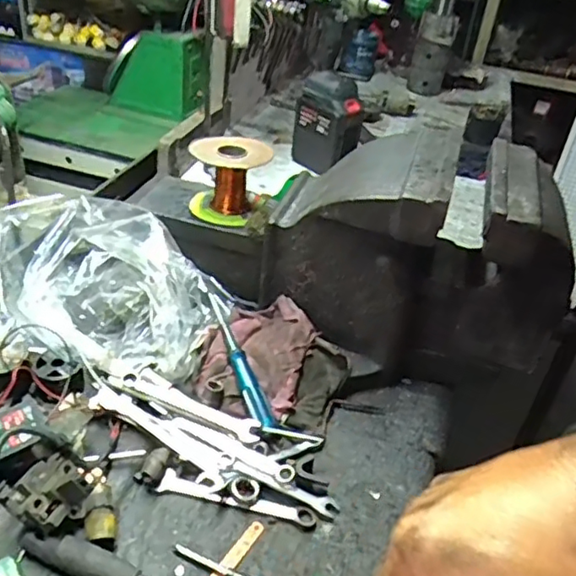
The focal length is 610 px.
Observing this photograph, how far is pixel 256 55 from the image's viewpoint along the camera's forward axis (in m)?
1.164

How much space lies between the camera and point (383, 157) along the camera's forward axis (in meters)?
0.699

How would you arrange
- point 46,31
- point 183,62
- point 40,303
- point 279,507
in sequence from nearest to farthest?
point 279,507
point 40,303
point 183,62
point 46,31

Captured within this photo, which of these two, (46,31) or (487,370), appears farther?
(46,31)

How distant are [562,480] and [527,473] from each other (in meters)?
0.015

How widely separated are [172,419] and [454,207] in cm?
68.5

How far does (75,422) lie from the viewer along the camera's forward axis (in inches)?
23.54

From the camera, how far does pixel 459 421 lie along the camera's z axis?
31.98 inches

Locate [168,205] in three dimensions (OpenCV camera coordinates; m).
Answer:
(-0.149, -0.103, 0.764)

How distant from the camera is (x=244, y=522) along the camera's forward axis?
0.592 metres

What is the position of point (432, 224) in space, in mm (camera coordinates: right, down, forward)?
(140, -62, 592)

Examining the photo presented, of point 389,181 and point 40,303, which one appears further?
point 40,303

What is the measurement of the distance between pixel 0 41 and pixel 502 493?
74.31 inches

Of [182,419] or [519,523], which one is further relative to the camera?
[182,419]

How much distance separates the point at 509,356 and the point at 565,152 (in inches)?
82.06

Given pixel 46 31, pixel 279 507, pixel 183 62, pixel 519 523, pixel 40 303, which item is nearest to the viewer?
pixel 519 523

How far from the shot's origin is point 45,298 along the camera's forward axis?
0.699 meters

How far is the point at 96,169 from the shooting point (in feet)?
4.459

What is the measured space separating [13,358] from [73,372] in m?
0.063

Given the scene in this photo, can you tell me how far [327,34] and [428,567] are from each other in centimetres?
97.9

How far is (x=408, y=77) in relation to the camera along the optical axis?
164.5 cm

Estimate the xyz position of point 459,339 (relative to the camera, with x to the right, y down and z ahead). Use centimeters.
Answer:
(20.1, 6.0, 71.6)

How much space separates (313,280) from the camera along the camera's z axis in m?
0.711
